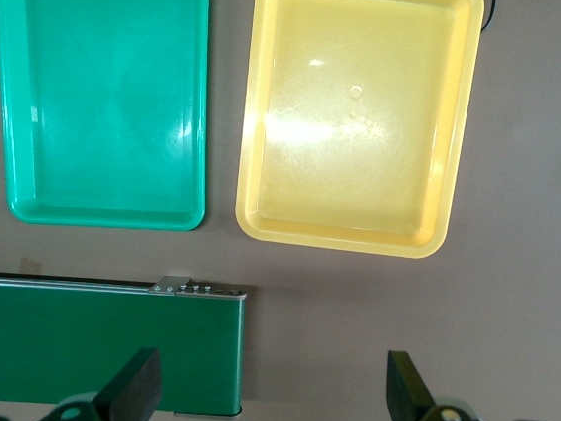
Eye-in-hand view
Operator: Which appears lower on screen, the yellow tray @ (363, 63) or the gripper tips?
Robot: the gripper tips
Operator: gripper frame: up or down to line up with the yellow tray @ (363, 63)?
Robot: up
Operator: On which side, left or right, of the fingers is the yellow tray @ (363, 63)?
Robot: right
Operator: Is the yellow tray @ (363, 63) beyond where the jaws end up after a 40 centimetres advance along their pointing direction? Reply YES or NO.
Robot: NO
